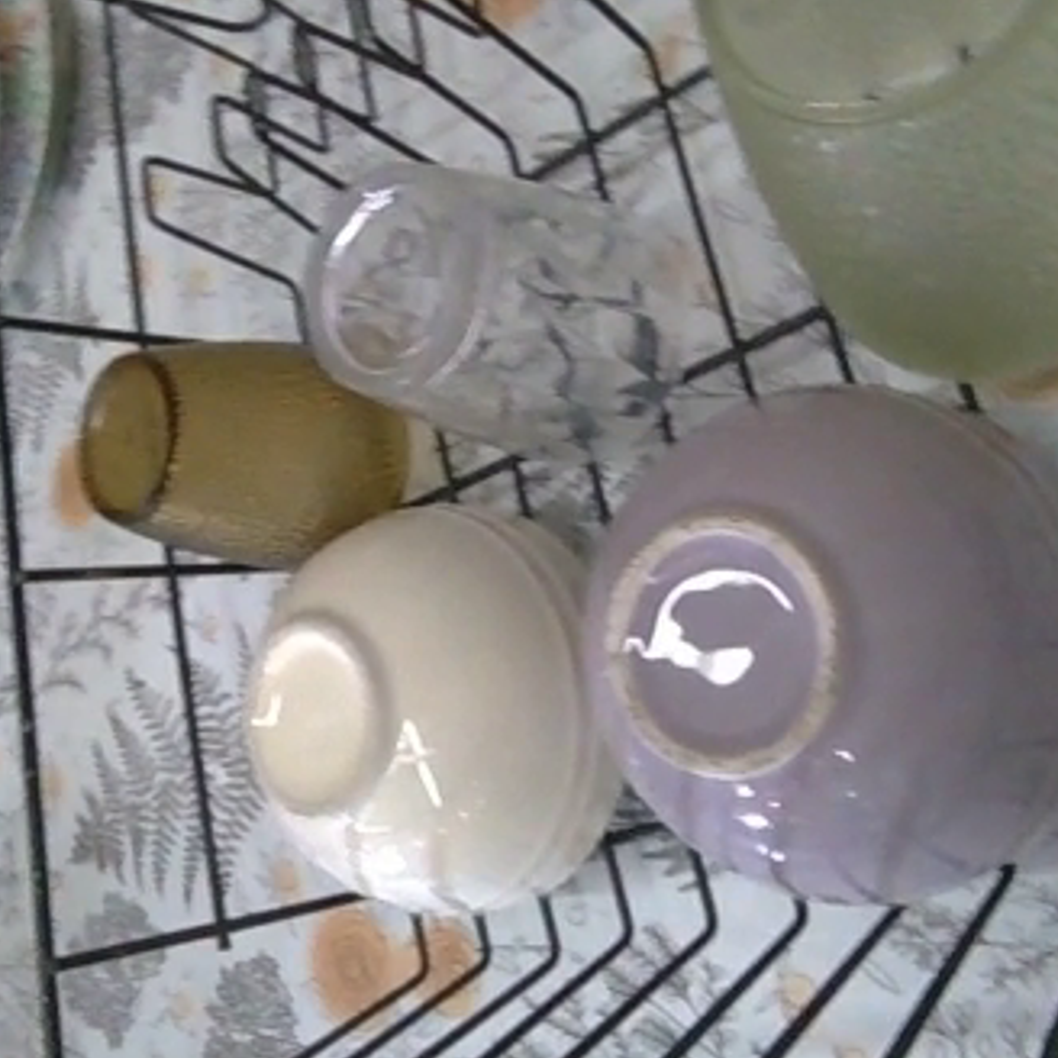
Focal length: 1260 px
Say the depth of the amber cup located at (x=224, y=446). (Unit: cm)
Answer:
34.9 cm from the camera.
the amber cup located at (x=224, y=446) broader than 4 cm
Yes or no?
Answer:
yes
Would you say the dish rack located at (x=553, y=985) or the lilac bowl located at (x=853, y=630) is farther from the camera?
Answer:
The dish rack is more distant.
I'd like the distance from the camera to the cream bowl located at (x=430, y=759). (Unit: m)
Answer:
Estimated at 0.303 m.
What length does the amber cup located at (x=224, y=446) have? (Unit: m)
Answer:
About 0.096 m, I think.
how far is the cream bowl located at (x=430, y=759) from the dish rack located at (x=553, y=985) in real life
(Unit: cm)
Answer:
It comes to 10.9 cm.
